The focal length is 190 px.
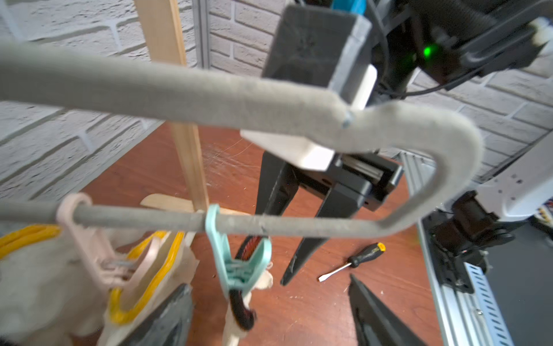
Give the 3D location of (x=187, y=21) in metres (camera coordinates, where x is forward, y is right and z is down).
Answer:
(0.539, -0.236, -0.408)

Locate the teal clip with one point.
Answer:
(239, 269)

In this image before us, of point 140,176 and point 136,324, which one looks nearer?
point 136,324

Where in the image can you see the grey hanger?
(179, 92)

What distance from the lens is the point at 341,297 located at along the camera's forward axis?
1.124 ft

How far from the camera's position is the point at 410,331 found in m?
0.064

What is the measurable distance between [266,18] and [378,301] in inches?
25.66

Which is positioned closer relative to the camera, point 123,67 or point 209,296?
point 123,67

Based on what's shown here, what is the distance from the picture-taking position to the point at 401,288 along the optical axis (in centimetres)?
37.7

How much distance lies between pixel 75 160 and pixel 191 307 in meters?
0.459

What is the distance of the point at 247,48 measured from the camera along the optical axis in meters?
0.597

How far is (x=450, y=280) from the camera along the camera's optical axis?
406 mm

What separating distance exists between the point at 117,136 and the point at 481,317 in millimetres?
840

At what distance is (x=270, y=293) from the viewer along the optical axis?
324 millimetres

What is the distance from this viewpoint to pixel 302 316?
0.312 meters

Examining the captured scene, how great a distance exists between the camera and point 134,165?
1.405ft

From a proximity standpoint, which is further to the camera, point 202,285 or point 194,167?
point 202,285

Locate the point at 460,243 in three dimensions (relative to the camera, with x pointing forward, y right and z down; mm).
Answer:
(417, 406, 131)

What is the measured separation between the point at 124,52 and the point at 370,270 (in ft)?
2.147
